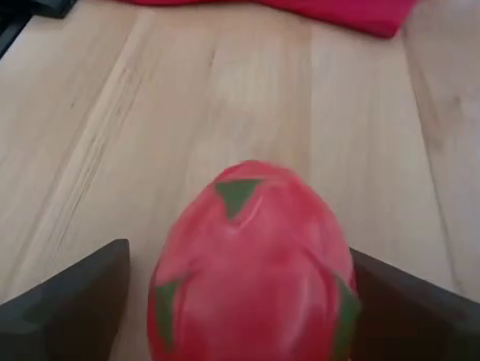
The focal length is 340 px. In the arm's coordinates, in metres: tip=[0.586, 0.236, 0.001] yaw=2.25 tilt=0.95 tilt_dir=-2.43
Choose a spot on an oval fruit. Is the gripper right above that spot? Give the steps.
Oval fruit: at (251, 275)
Spot straight below the gripper: (228, 249)
Error right in the picture ≈ 0.004 m
Error up in the picture ≈ -0.021 m
Picture right, in the arm's axes = (cos(yaw), sin(yaw)) = (cos(2.25), sin(2.25)) = (-0.628, 0.778)
Picture up, in the arm's axes = (-sin(yaw), cos(yaw)) = (-0.778, -0.628)
Move = error right × picture right + error up × picture up = 0.004 × (-0.628, 0.778) + (-0.021) × (-0.778, -0.628) = (0.014, 0.016) m
Goal = tip + move = (0.586, 0.236) + (0.014, 0.016) = (0.600, 0.252) m
Length of the move = √(0.014² + 0.016²) = 0.021 m
Lined up (within 0.02 m)? 0.021 ≥ 0.02, so no
